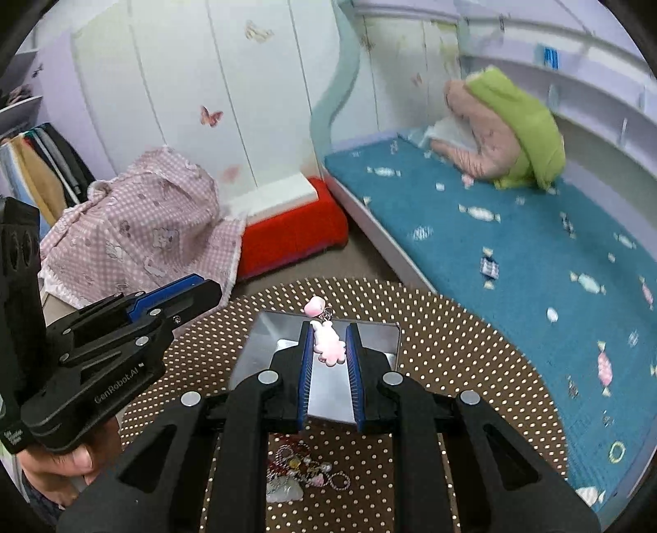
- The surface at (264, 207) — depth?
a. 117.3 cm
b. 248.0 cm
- a
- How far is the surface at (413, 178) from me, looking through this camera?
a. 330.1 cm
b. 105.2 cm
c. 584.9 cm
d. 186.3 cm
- b
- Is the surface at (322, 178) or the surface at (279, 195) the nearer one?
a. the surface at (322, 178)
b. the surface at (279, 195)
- b
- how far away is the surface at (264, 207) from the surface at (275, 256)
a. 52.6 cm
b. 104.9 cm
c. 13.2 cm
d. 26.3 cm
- d
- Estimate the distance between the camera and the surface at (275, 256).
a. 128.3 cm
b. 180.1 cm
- a
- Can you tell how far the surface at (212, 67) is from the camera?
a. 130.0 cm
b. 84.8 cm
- b
